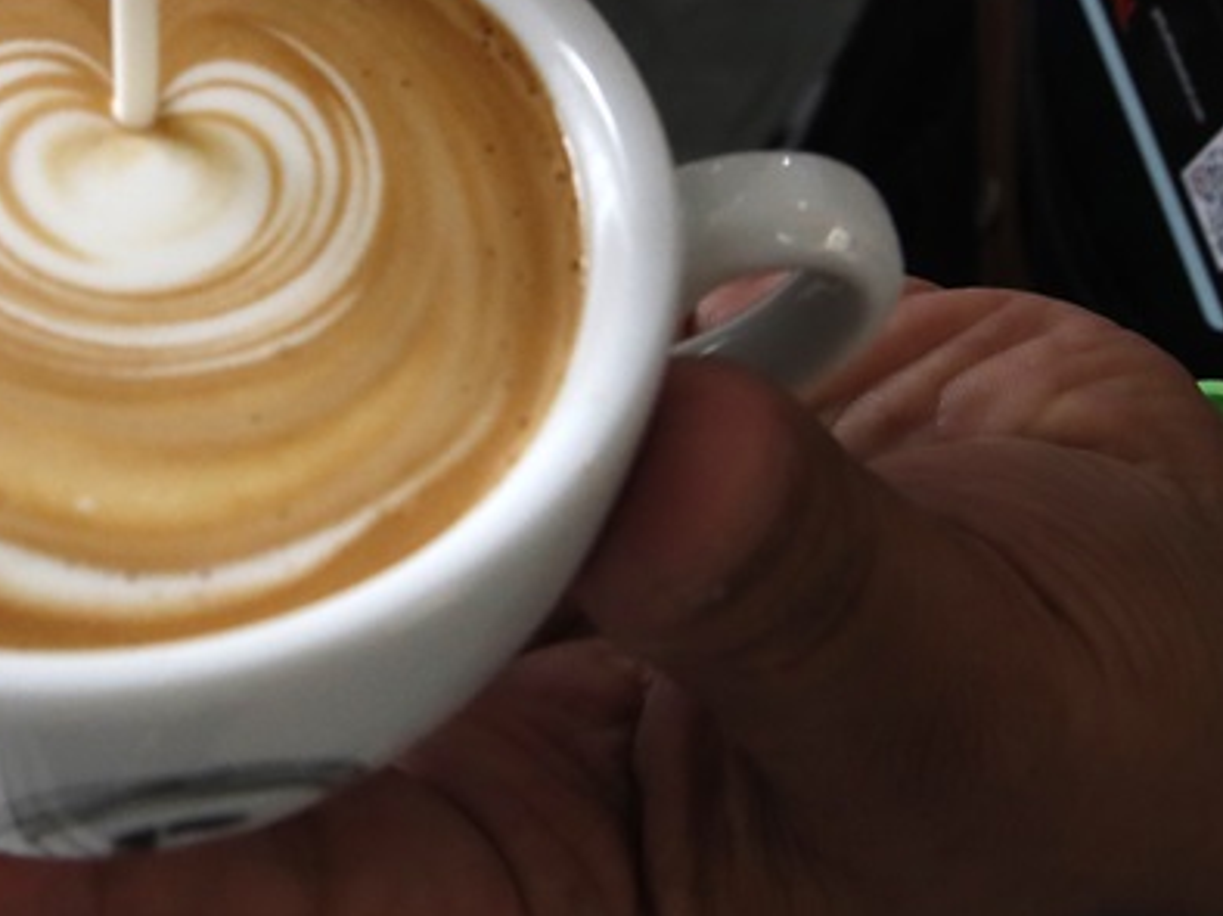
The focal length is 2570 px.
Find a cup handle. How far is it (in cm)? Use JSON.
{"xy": [796, 246], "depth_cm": 24.6}
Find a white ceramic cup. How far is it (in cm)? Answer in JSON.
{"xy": [237, 678], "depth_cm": 20.9}
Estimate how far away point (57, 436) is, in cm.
23.2
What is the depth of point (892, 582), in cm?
24.5
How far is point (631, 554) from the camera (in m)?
0.24
